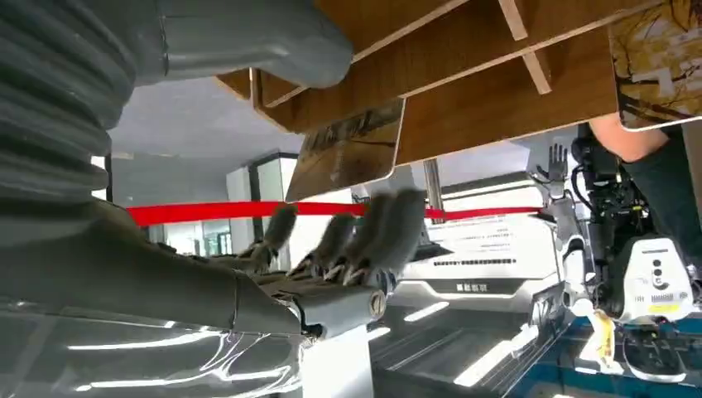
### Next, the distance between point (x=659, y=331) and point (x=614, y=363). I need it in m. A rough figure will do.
0.2 m

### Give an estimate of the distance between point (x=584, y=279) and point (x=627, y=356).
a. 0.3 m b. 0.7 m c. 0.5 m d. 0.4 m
d

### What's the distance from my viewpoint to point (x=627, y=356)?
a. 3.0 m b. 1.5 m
b

